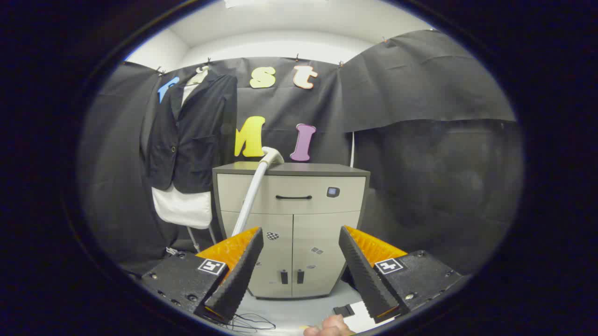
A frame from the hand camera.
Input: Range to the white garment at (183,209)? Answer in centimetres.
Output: About 44.7 cm.
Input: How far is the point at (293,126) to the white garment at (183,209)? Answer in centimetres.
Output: Roughly 89.9 cm in a straight line.
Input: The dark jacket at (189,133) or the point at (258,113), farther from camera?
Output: I think the point at (258,113).
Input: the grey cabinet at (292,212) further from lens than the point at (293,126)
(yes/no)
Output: no
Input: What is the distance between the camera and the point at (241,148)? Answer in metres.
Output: Roughly 0.980 m from the viewpoint.
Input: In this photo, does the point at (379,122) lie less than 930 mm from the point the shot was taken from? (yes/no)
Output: yes
